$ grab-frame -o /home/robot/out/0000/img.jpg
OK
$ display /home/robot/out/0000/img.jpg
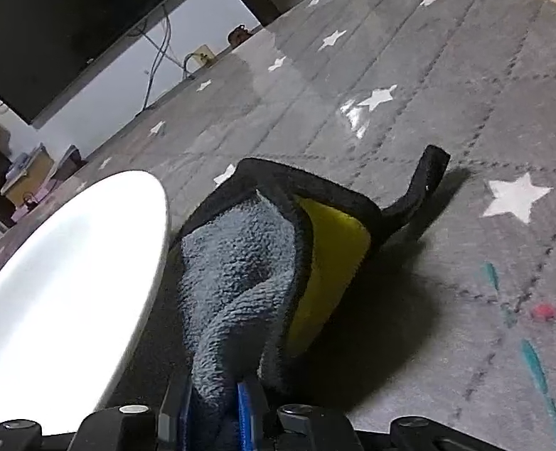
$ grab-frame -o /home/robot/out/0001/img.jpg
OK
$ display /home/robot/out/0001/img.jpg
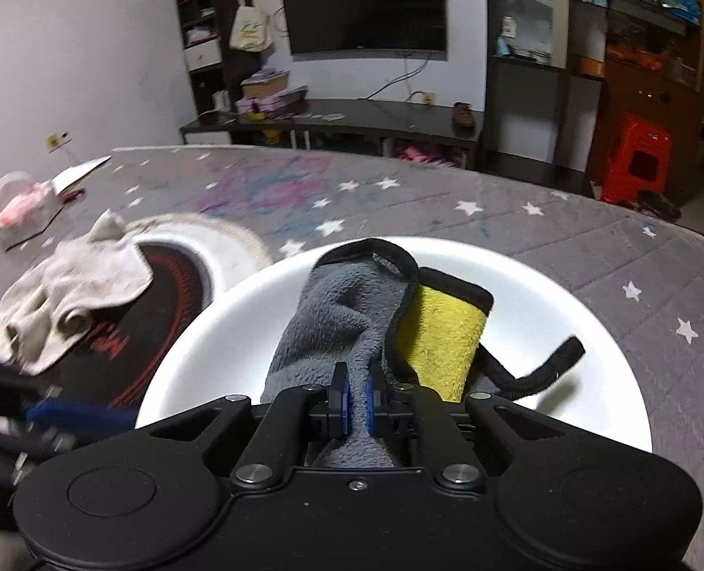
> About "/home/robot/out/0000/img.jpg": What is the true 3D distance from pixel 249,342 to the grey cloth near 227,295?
2.1cm.
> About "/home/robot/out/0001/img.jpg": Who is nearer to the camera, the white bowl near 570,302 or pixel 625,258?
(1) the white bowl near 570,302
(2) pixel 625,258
(1) the white bowl near 570,302
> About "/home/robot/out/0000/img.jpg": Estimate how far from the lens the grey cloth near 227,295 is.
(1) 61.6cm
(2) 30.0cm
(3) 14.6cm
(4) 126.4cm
(3) 14.6cm
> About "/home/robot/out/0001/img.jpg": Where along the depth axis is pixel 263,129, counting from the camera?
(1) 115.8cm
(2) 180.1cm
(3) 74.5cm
(2) 180.1cm
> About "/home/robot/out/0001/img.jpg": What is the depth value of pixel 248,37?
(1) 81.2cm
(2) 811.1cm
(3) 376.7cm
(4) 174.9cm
(4) 174.9cm
